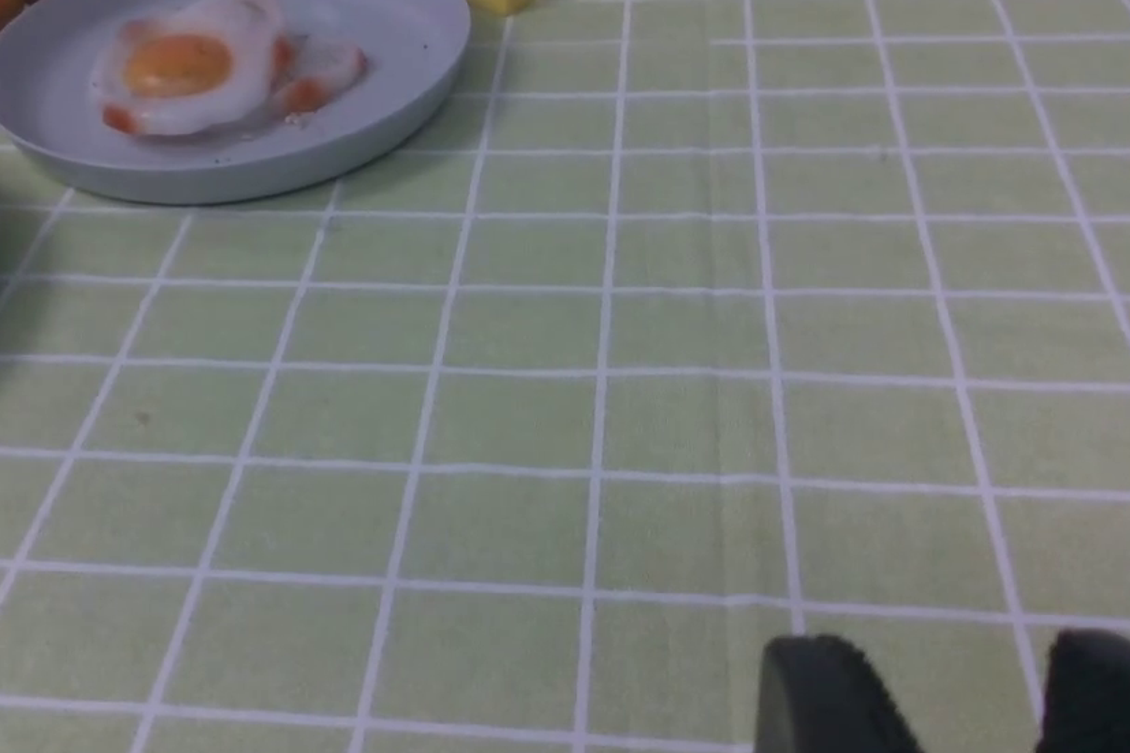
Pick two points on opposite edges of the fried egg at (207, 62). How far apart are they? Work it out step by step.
Physical span ≈ 7.6 cm
Edge pixels: (94, 98), (288, 38)
Span in pixels = √((288 − 94)² + (98 − 38)²) = 203 px
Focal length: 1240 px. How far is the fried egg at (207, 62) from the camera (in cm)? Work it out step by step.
Distance = focal length × physical span / span in pixels = 1240 × 7.6 / 203 = 46.4 cm
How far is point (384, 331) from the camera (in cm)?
37.2
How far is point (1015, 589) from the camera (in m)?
0.286
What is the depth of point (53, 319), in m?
0.389
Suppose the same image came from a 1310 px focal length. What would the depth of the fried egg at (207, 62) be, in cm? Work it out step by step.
Distance = focal length × physical span / span in pixels = 1310 × 7.6 / 203 = 49.0 cm
